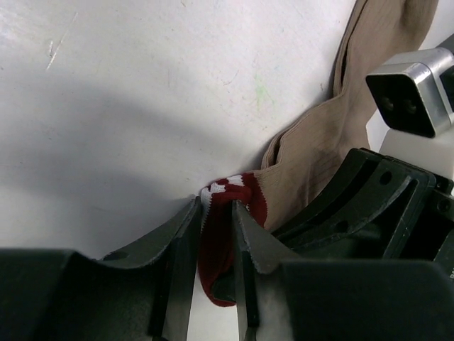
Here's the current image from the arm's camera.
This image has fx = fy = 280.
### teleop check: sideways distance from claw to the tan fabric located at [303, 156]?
right 0.061 m

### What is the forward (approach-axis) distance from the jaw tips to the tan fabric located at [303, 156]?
0.055 m

